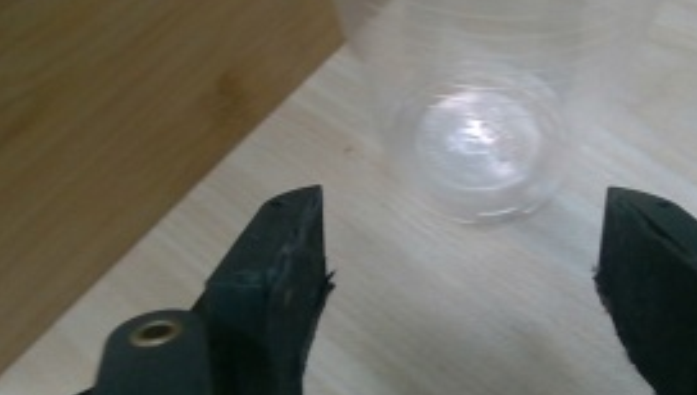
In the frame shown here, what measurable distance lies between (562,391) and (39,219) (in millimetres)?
114

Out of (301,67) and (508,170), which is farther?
(301,67)

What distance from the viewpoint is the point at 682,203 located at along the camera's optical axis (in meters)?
0.13

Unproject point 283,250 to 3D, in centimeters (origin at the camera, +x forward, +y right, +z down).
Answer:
(7.6, -0.8, 0.7)

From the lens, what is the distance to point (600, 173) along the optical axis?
5.41 inches

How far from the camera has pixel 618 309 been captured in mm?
89

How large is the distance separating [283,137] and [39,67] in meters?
0.07

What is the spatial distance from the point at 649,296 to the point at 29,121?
110 millimetres

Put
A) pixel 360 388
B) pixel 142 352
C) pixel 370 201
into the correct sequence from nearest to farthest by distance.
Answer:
1. pixel 142 352
2. pixel 360 388
3. pixel 370 201

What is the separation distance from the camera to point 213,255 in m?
0.14

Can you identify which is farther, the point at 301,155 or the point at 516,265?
the point at 301,155

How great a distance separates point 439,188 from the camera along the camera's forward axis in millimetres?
139

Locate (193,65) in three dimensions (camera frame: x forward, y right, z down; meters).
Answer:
(0.130, -0.035, -0.030)

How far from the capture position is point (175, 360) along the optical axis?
0.06 metres

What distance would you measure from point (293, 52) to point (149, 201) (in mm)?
54

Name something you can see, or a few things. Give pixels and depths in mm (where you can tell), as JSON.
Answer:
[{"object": "cup", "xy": [488, 126]}, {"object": "box wall", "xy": [65, 101], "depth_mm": 111}]

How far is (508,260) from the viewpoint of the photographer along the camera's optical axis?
5.15 inches

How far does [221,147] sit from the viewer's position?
0.504 feet
